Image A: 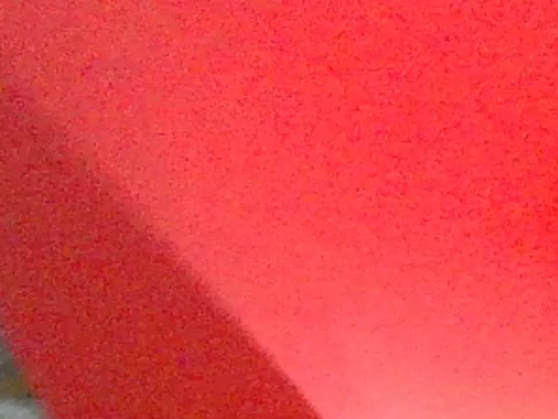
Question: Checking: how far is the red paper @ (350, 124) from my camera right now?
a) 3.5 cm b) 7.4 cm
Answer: b) 7.4 cm

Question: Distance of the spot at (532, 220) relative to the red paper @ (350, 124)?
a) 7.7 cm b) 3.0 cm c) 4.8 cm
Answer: b) 3.0 cm

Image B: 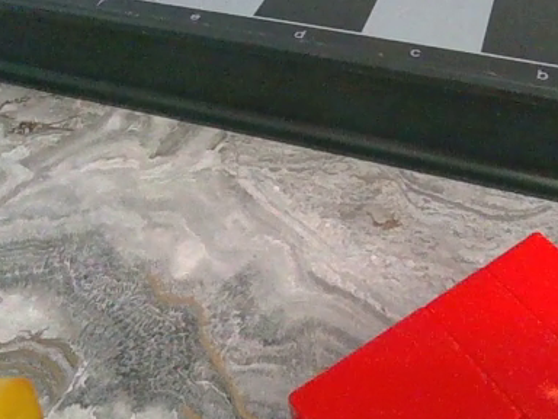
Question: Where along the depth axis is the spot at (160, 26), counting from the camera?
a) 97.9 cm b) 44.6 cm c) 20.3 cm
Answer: c) 20.3 cm

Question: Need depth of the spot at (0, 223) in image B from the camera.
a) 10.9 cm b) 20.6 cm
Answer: b) 20.6 cm

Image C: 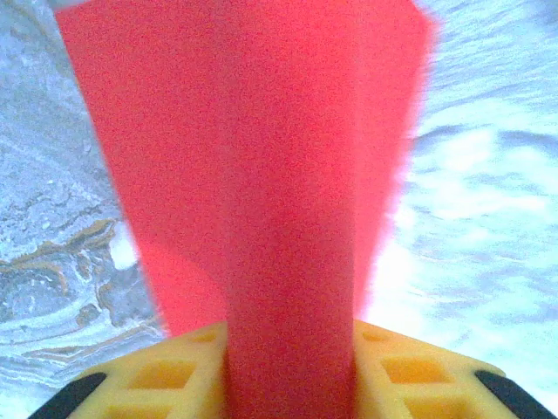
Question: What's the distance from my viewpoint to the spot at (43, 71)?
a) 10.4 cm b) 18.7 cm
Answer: a) 10.4 cm

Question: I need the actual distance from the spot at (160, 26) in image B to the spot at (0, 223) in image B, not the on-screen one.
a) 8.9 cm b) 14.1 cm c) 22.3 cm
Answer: a) 8.9 cm

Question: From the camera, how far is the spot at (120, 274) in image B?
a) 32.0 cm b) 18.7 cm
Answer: b) 18.7 cm

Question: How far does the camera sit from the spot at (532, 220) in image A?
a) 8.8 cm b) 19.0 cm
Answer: a) 8.8 cm

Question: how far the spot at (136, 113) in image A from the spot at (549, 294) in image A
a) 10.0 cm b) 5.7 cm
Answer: b) 5.7 cm

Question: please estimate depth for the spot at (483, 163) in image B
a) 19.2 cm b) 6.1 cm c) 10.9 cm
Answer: a) 19.2 cm

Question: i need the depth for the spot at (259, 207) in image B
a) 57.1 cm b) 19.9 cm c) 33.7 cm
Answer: b) 19.9 cm

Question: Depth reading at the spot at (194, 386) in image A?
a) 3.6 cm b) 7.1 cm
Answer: b) 7.1 cm

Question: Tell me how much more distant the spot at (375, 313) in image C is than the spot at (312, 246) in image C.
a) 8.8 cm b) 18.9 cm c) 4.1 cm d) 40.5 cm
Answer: a) 8.8 cm

